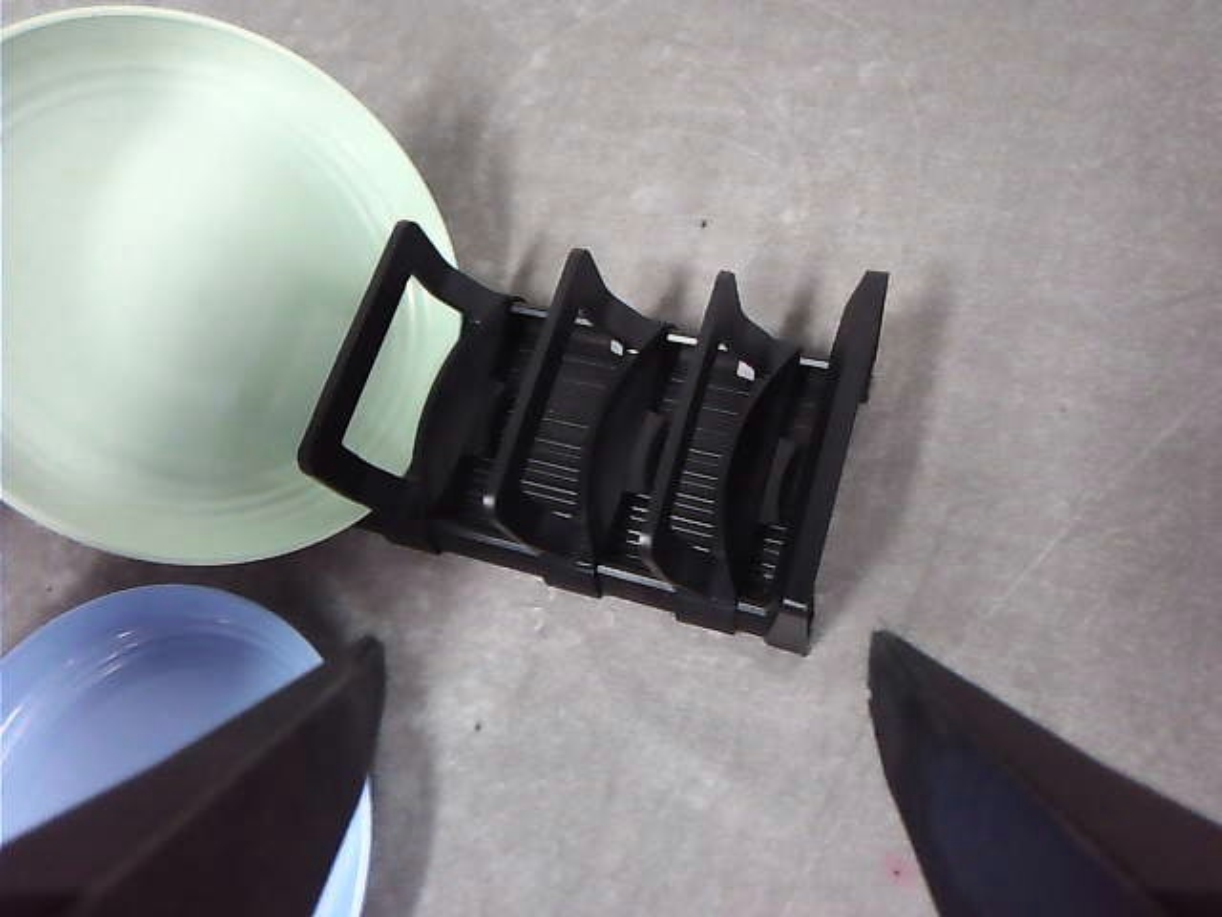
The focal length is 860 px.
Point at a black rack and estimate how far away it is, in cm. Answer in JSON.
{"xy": [608, 453], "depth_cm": 33.6}
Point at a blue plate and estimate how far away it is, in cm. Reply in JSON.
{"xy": [142, 669], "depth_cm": 36.8}
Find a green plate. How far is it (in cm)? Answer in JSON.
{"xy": [205, 199], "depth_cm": 33.4}
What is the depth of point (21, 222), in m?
0.292
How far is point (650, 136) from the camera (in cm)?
41.7
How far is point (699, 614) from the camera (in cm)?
32.2
